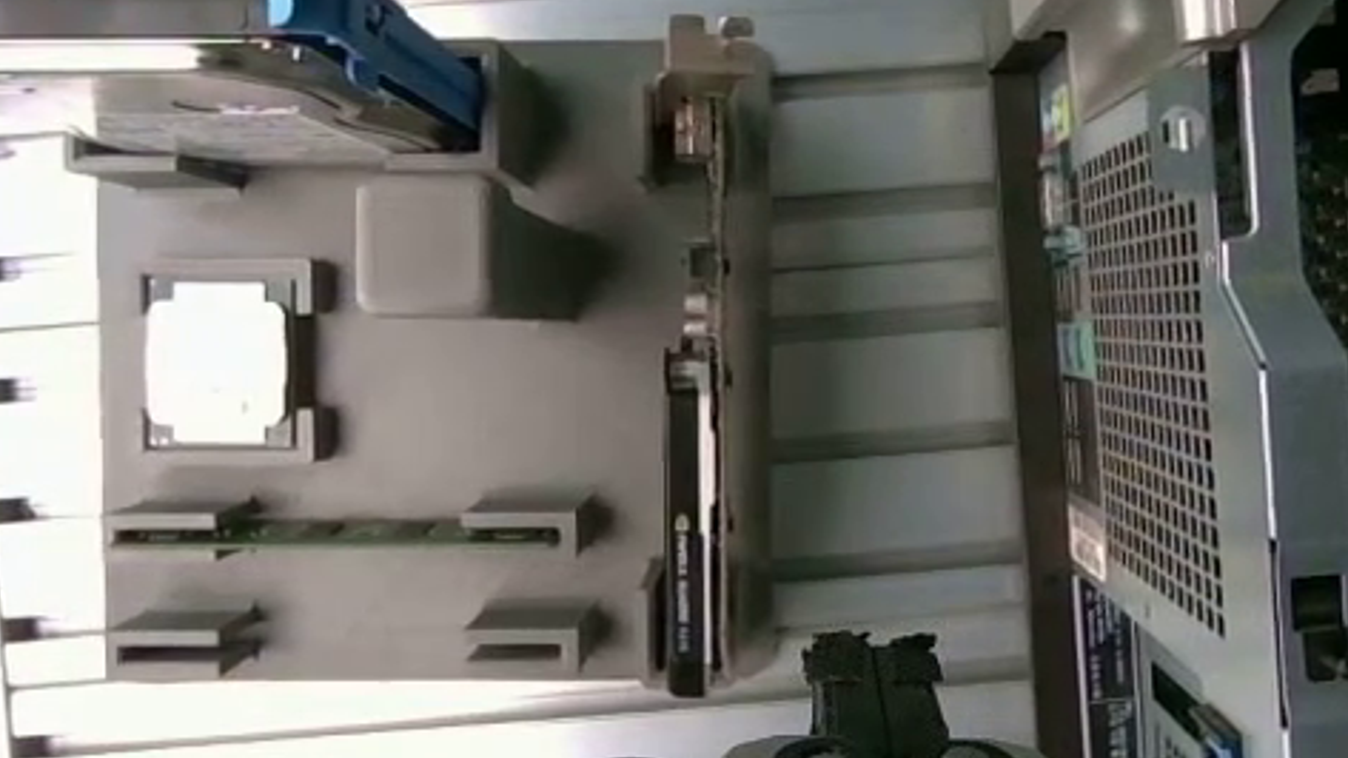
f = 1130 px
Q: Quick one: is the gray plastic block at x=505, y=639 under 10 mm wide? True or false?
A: false
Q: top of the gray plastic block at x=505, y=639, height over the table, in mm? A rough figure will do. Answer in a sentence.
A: It reaches 30 mm.
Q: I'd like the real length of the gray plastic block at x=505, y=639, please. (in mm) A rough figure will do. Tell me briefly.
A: Around 38 mm long.
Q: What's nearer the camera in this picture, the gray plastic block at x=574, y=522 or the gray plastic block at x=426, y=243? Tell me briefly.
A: The gray plastic block at x=426, y=243, it seems.
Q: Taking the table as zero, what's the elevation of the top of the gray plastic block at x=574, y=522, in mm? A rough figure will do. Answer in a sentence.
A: It reaches 33 mm.
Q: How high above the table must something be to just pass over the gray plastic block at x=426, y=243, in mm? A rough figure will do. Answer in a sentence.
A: It reaches 147 mm.
